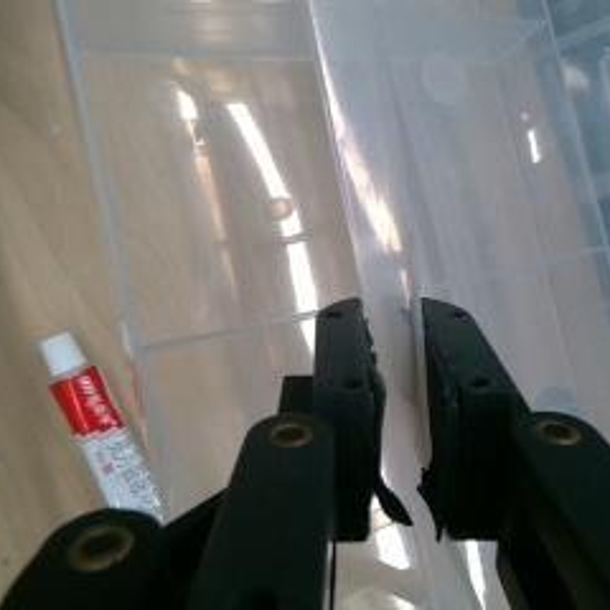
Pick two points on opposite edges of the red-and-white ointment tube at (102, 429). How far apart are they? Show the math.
Physical size ≈ 1.8 cm
Edges: (80, 441), (120, 421)
Size in pixels = √((120 - 80)² + (441 - 421)²) = 45 px
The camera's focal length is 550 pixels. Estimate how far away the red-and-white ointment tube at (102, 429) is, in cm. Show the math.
Depth = focal length × physical size / size in pixels = 550 × 1.8 / 45 = 22.0 cm
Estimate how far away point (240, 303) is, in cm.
27.6
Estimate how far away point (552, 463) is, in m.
0.066
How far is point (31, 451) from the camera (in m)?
0.239
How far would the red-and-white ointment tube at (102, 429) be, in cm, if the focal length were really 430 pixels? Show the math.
Depth = focal length × physical size / size in pixels = 430 × 1.8 / 45 = 17.2 cm
